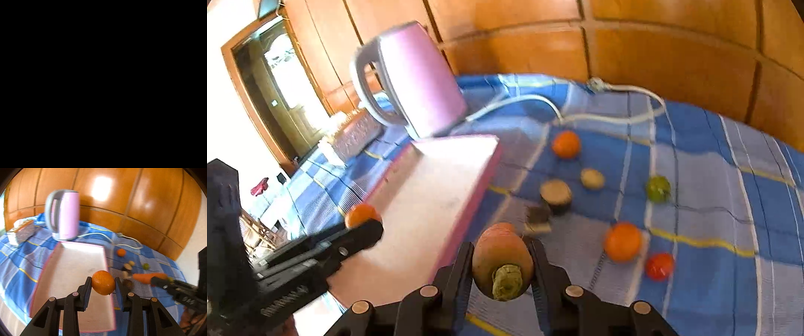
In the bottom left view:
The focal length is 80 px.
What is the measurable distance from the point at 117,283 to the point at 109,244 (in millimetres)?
307

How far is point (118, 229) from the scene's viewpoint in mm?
522

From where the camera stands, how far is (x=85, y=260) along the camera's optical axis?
0.287m

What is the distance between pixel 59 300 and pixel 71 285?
0.139m

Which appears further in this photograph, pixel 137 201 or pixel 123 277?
pixel 137 201

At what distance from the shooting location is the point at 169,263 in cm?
49.3

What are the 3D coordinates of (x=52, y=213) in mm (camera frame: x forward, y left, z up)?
(244, 208, 184)

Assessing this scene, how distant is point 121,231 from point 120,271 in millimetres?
339

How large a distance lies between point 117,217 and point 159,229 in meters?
0.343

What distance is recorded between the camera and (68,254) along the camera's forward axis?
287 millimetres

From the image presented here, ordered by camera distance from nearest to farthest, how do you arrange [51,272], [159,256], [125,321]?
[125,321], [51,272], [159,256]

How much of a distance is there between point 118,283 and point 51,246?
0.329 meters

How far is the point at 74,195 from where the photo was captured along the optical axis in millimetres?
242

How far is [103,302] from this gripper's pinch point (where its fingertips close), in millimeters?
100

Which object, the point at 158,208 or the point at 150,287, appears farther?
the point at 158,208

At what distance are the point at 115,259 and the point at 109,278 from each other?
23.8 centimetres

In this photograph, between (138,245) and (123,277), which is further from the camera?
(138,245)

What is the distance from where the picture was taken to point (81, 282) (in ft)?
0.711

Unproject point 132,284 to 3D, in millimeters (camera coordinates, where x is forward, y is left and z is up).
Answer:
(237, -96, -87)

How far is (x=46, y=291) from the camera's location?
159 mm

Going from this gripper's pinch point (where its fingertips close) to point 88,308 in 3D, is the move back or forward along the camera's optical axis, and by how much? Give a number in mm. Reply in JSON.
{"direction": "forward", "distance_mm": 34}

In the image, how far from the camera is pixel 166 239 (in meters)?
0.512

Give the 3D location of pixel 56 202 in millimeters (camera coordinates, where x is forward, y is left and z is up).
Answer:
(216, 184, 221)

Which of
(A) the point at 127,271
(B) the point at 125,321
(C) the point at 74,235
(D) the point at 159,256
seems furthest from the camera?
(D) the point at 159,256

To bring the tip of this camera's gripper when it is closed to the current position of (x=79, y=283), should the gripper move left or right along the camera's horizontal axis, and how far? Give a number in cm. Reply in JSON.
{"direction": "left", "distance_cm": 6.6}

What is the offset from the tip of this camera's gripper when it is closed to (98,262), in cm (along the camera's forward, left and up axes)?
(16.3, 1.5, 1.6)

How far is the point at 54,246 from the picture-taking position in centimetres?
30.8
